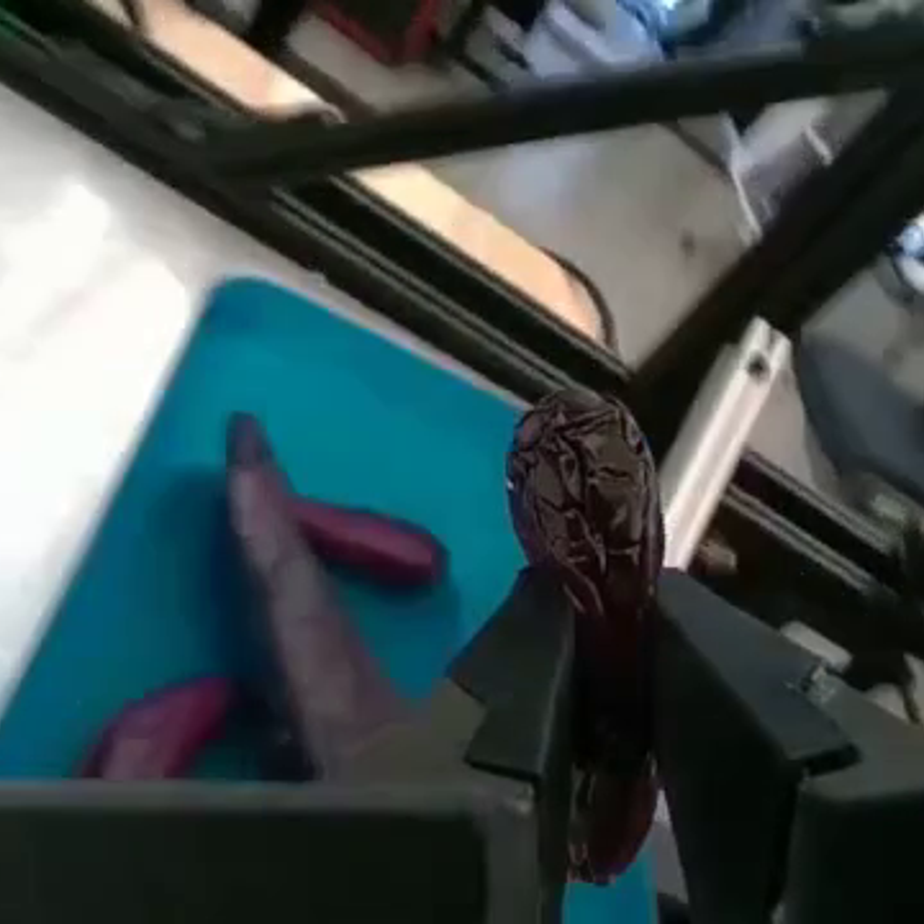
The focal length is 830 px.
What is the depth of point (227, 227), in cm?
36.1
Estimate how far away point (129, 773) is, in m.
0.177
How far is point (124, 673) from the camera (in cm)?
20.7
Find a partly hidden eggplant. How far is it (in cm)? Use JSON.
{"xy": [586, 504], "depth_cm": 9.8}
